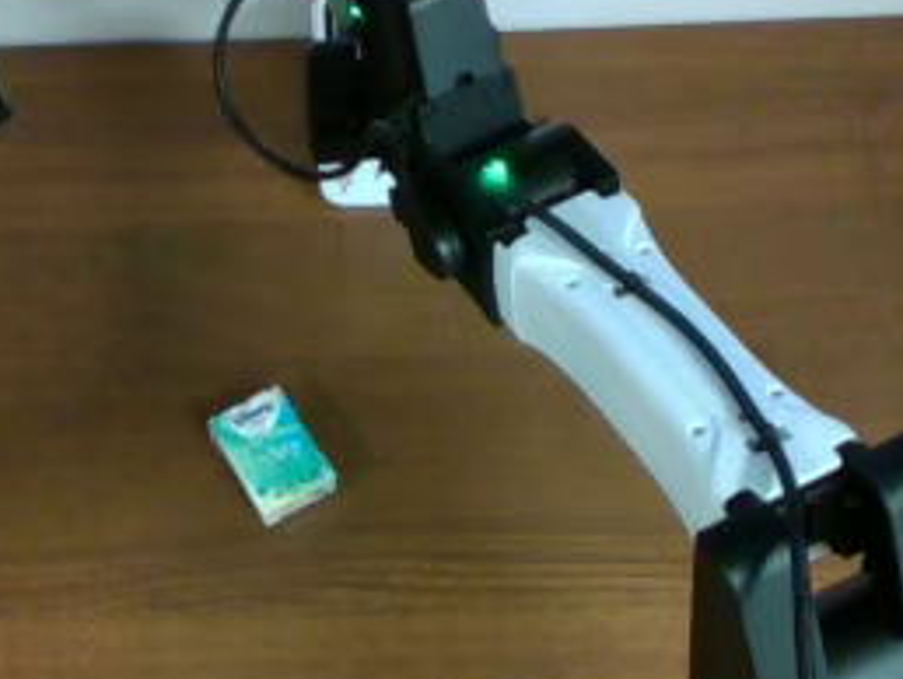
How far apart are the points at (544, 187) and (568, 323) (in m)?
0.07
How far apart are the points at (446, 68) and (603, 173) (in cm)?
8.7
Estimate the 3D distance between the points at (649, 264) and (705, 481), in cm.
10.9
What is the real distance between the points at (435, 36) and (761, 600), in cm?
29.7
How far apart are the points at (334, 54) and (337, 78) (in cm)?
1.3
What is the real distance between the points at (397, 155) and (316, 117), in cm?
9.5
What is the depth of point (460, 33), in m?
0.70
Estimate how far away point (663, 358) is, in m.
0.62
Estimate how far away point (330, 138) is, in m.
0.84
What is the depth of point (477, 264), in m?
0.70
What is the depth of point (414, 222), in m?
0.71
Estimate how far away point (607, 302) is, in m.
0.64
